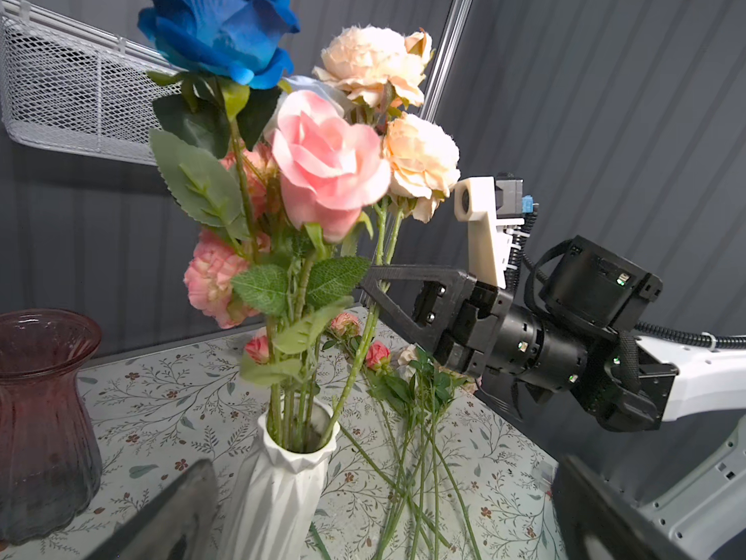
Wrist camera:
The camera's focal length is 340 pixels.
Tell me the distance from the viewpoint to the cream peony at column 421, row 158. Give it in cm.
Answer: Roughly 23.0 cm.
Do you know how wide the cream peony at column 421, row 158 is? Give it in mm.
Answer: Roughly 57 mm.
